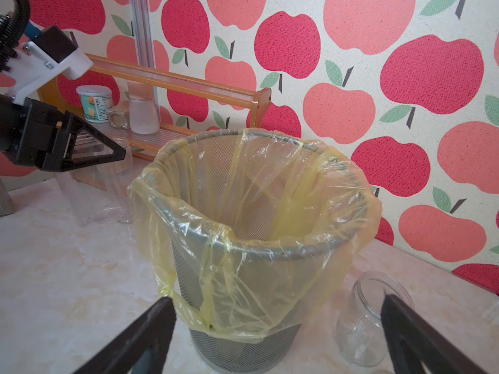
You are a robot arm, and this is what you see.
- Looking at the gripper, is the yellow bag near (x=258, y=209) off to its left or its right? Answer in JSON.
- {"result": "left"}
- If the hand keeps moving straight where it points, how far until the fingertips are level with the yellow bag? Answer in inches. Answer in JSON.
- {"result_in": 10.1}
